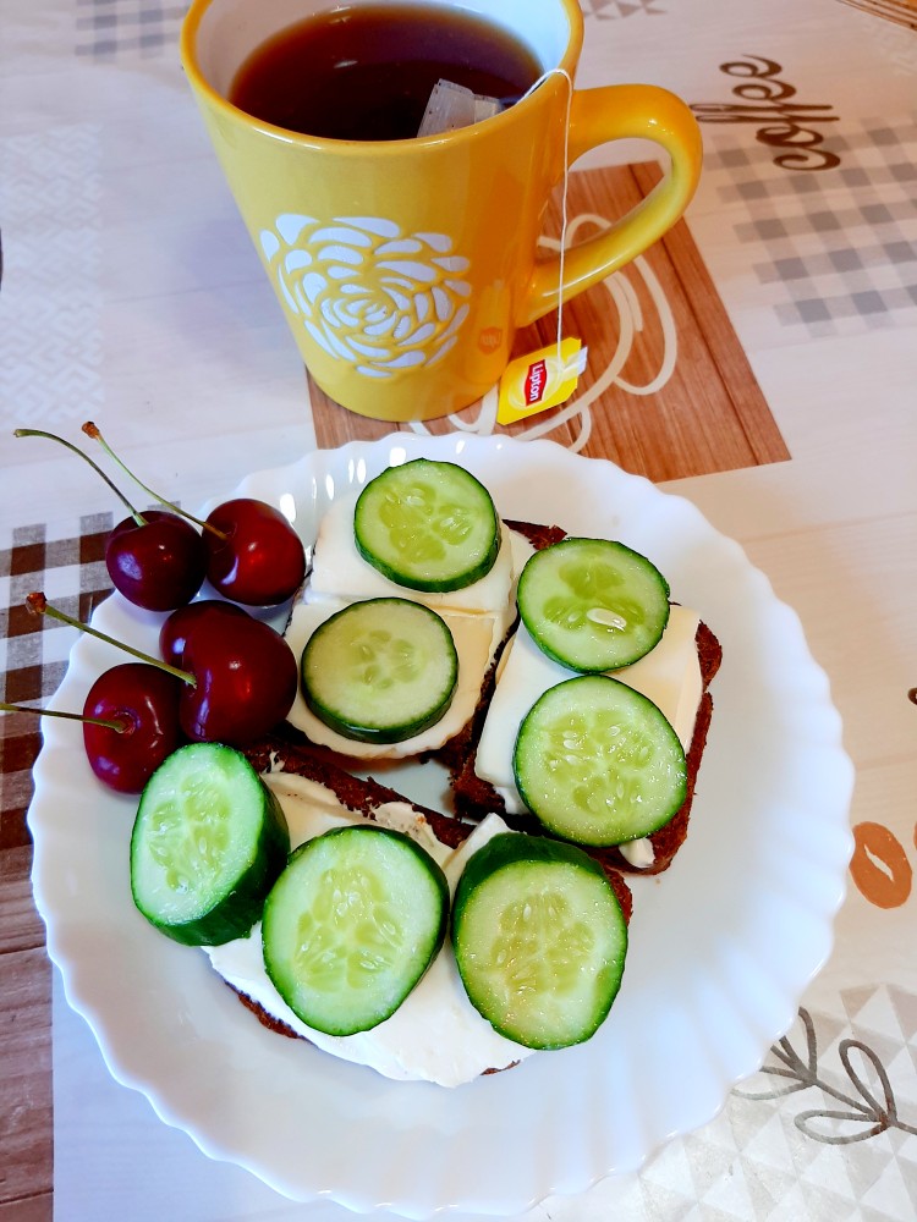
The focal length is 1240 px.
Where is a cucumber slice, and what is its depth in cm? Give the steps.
Pixel: (538, 940)
Edge pixels: (511, 832), (563, 1047)
Apparent size = √((563 - 511)² + (1047 - 832)²) = 221 px
Real size ≈ 4.7 cm
Distance from the camera = focal length × real size / apparent size = 1240 × 4.7 / 221 = 26.4 cm
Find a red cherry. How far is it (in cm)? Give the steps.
Pixel: (144, 544)
Edge pixels: (42, 429), (188, 600)
Apparent size = √((188 - 42)² + (600 - 429)²) = 225 px
Real size ≈ 5.7 cm
Distance from the camera = focal length × real size / apparent size = 1240 × 5.7 / 225 = 31.4 cm
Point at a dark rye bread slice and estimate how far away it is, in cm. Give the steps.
Pixel: (362, 804)
Edge pixels: (245, 753), (630, 918)
Apparent size = √((630 - 245)² + (918 - 753)²) = 419 px
Real size ≈ 10.1 cm
Distance from the camera = focal length × real size / apparent size = 1240 × 10.1 / 419 = 29.9 cm
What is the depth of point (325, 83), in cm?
31.9
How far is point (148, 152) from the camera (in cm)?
43.3
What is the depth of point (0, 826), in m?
0.313
